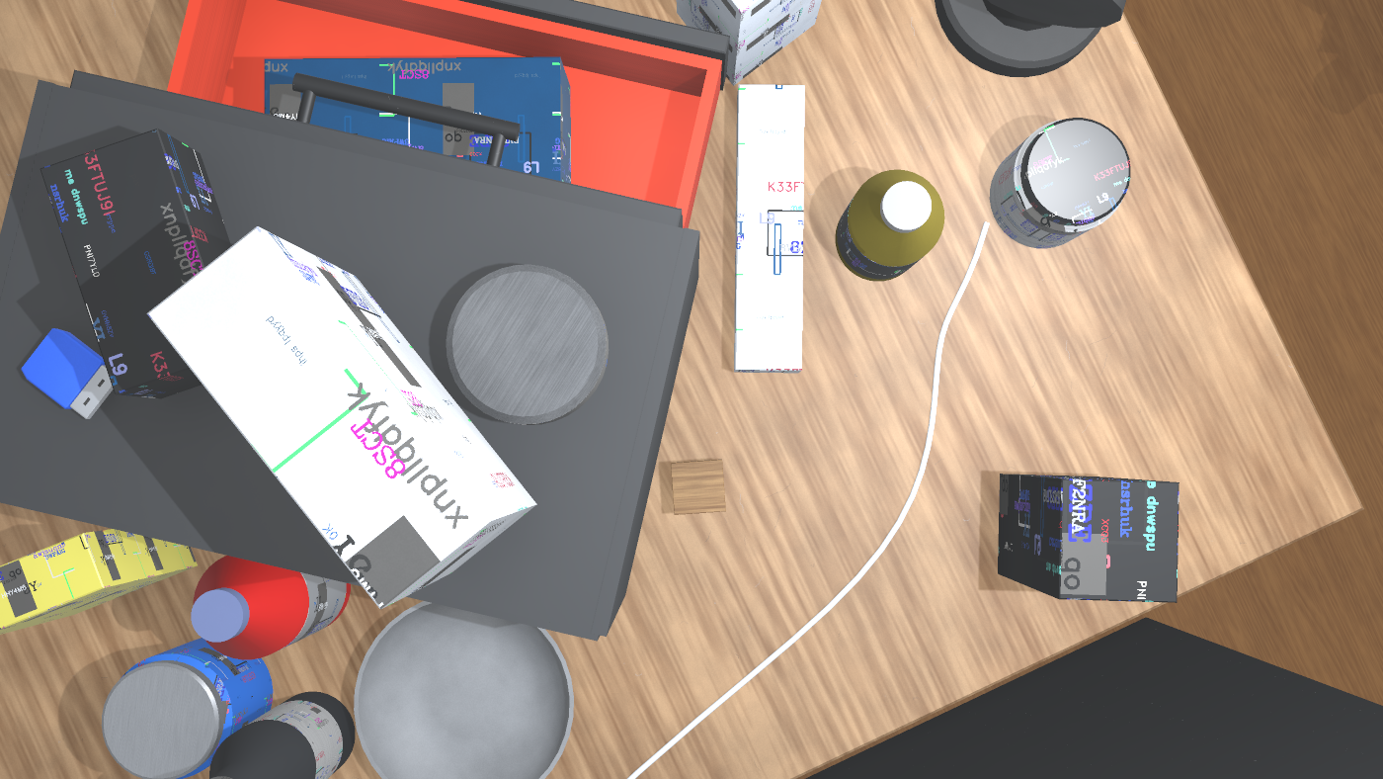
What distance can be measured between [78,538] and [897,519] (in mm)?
535

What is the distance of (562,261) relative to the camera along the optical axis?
87.6 centimetres

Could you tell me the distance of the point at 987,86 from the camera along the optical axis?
112.6 cm

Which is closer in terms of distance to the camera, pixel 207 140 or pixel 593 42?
pixel 207 140

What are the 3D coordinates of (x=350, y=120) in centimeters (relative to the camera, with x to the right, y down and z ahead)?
(-22.0, -17.4, 102.6)

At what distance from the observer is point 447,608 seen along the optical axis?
3.580 ft

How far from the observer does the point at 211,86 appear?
108.7 centimetres

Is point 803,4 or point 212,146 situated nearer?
point 212,146

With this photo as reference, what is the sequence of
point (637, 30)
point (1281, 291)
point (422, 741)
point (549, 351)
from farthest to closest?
1. point (1281, 291)
2. point (422, 741)
3. point (637, 30)
4. point (549, 351)

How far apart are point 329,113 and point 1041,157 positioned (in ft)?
1.502

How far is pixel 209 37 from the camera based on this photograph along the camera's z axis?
106.2cm

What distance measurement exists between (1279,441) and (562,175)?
53.3 centimetres

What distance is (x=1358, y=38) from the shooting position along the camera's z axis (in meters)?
1.996

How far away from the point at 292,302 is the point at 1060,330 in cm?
61.7

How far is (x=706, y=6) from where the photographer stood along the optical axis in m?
1.015

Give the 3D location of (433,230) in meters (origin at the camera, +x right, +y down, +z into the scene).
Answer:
(-0.143, -0.087, 0.877)

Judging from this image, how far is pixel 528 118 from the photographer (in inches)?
40.37
